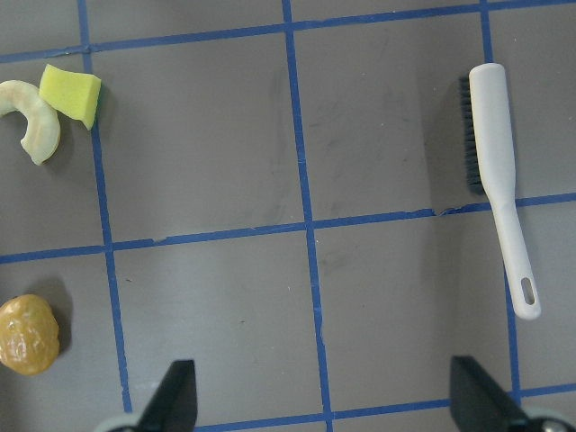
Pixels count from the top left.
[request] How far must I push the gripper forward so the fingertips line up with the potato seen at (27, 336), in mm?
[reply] 285 millimeters
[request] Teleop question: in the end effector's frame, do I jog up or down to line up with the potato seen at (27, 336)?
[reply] down
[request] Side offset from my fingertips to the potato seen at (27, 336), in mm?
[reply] 303 millimeters left
